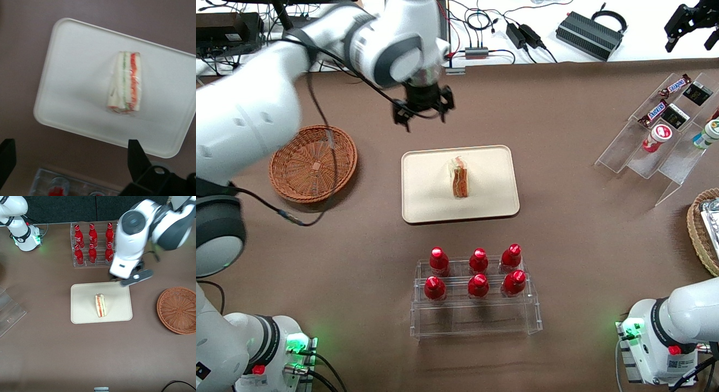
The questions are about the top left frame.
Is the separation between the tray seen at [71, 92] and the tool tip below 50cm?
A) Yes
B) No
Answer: A)
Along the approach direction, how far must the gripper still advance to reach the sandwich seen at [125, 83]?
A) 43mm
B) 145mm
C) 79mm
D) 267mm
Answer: D)
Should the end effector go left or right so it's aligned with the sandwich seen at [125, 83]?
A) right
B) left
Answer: A)
